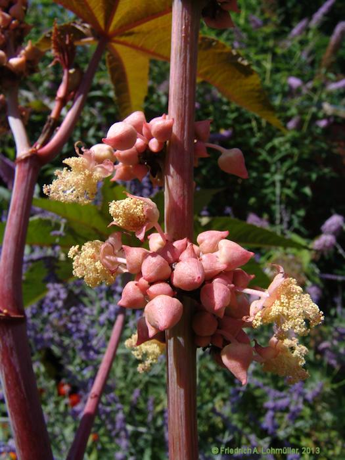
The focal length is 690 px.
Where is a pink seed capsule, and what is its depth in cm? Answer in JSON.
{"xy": [238, 359], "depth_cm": 19.3}
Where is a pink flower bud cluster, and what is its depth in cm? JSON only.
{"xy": [152, 142], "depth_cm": 20.2}
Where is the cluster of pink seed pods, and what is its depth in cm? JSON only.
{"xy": [190, 278], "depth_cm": 18.7}
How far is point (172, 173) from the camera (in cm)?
19.8
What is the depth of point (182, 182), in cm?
19.8
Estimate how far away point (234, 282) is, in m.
0.20
